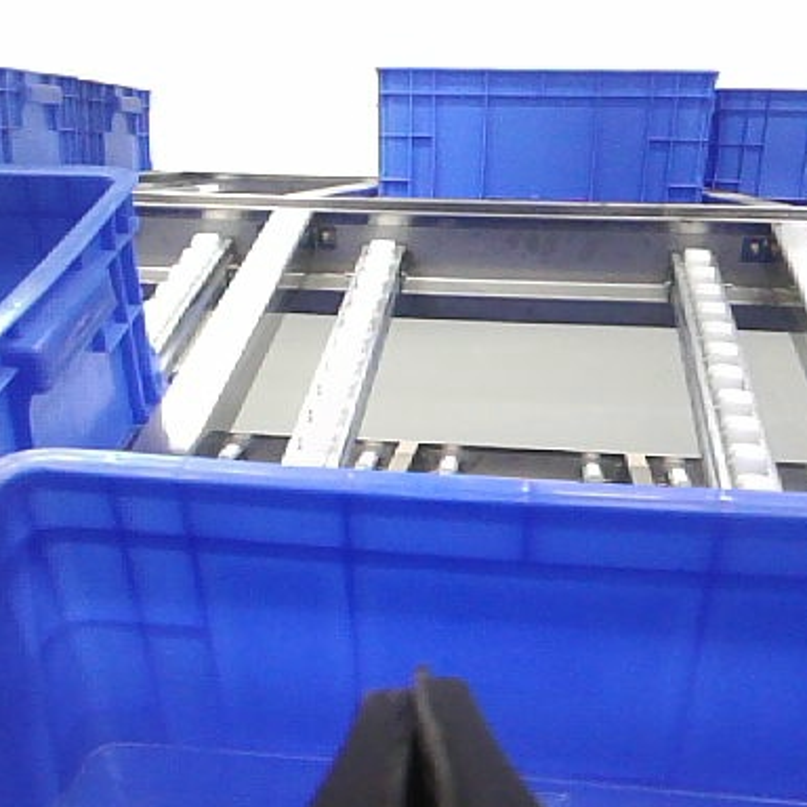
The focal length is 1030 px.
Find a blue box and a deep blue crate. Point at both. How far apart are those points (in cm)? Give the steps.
Blue box: at (787, 709), depth ≈ 42.7 cm
Deep blue crate: at (501, 135), depth ≈ 137.7 cm
Offset in the image plane ≈ 55.1 cm
Depth offset = 137.7 - 42.7 = 95.0 cm
Total distance = sqrt(offset in the image plane^2 + depth offset^2) = sqrt(55.1^2 + 95.0^2) = 109.8 cm
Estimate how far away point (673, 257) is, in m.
1.019
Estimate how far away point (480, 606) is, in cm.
41.5
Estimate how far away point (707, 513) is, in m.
0.378
